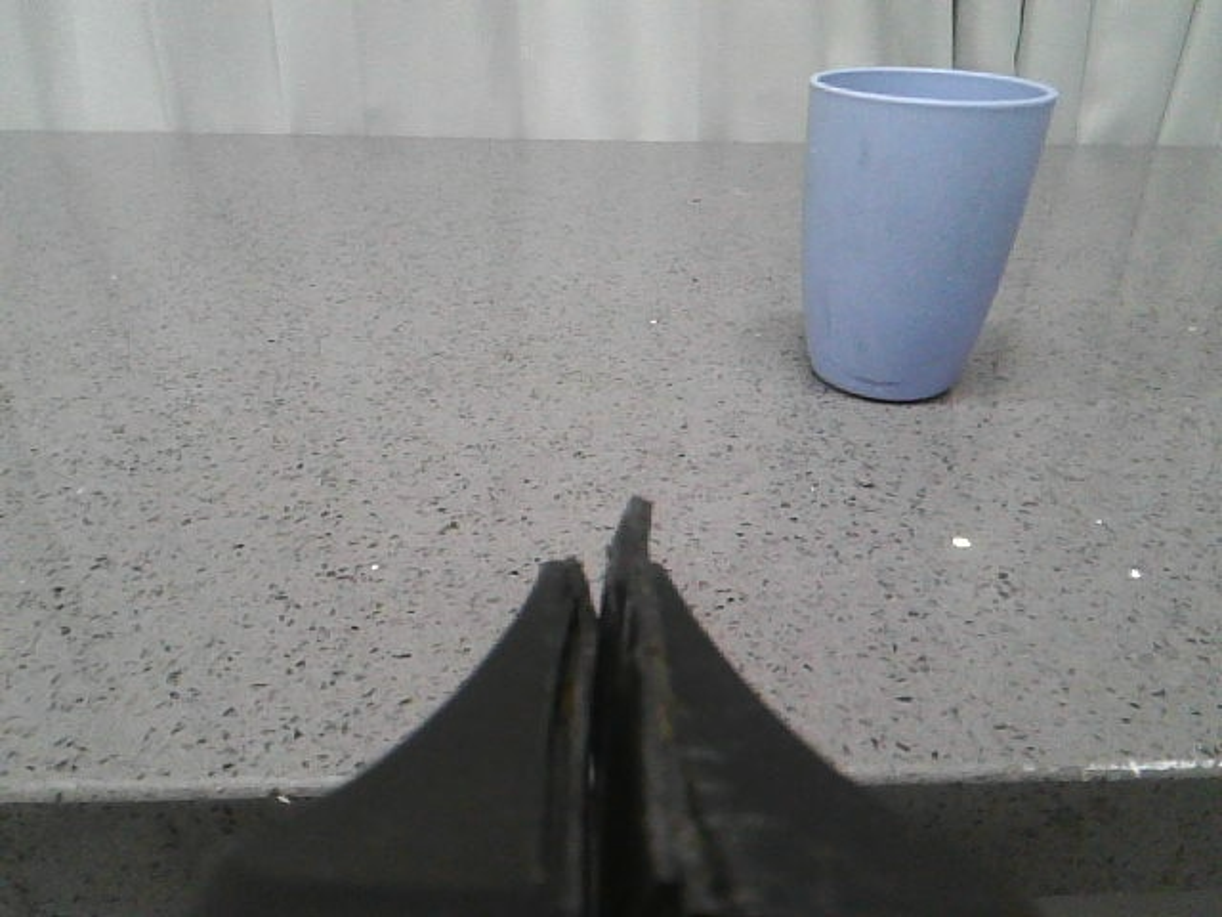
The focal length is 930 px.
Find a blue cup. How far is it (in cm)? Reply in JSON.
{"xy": [923, 157], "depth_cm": 28.6}
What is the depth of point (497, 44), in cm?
72.2
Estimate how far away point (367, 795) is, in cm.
6.7
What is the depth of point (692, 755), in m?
0.074
